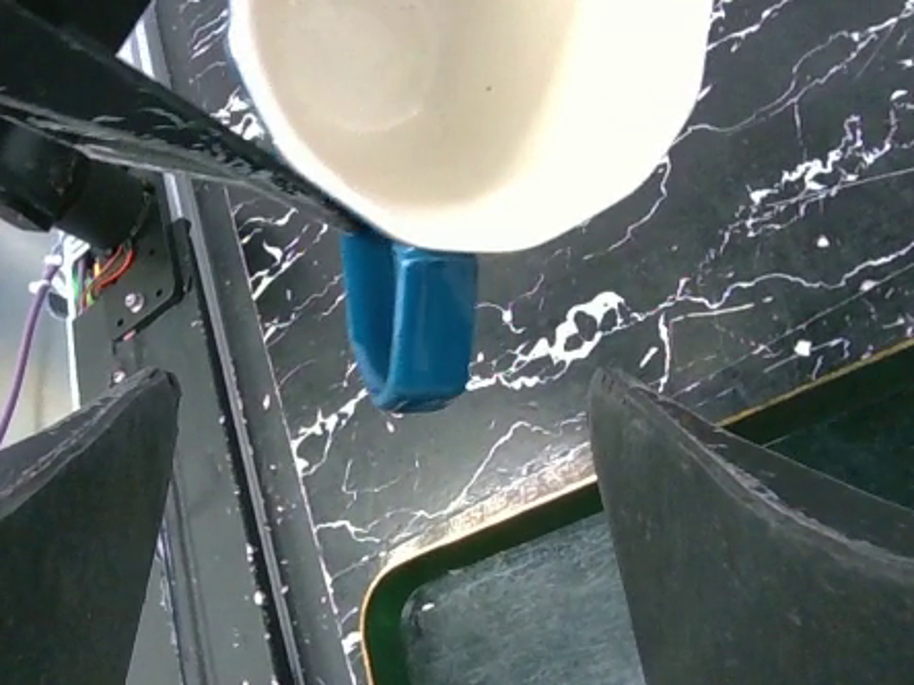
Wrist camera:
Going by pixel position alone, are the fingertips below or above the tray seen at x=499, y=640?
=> above
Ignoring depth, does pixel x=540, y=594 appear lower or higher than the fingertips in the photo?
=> lower
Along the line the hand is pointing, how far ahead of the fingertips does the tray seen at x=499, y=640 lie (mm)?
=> roughly 29mm
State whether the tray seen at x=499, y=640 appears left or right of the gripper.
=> right
